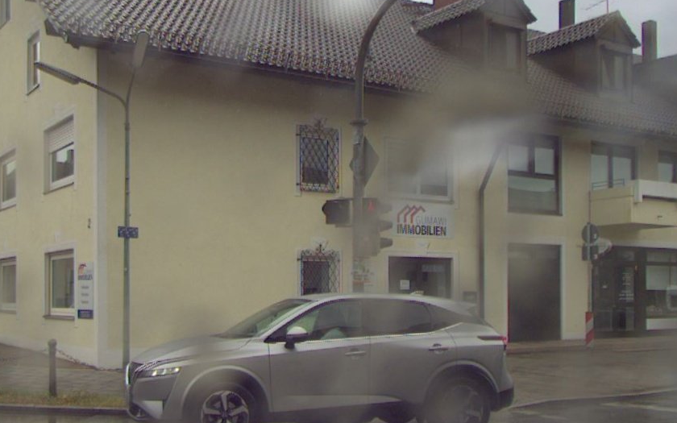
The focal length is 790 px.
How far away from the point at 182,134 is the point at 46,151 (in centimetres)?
365

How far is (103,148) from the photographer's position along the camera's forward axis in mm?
15248

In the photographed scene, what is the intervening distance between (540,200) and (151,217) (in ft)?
40.4

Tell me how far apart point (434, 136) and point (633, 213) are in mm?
6646

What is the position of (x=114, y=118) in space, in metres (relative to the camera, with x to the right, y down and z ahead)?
(-4.44, -1.80, 15.44)

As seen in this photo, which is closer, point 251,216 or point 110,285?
point 110,285

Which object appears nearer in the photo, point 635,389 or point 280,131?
point 635,389

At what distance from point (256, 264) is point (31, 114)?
6.38 meters

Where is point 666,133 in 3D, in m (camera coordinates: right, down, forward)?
(9.23, -2.08, 25.03)

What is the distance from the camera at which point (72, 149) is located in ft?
52.1

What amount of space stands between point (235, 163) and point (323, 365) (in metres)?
9.39

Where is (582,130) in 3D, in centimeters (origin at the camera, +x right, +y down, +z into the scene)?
(684, -216, 2472)

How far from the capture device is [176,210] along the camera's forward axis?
16.1 m

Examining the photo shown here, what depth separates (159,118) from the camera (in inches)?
633

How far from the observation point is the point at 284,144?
18002 mm

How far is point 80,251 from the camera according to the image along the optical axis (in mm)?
15378

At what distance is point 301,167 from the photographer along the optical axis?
19.1 meters

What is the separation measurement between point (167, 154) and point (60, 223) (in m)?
2.76

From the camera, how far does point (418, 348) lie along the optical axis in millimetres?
8810

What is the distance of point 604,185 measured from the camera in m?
24.1

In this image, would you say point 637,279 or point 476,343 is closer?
point 476,343

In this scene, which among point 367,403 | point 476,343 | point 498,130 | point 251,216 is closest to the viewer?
point 367,403

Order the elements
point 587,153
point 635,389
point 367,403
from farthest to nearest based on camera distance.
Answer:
1. point 587,153
2. point 635,389
3. point 367,403
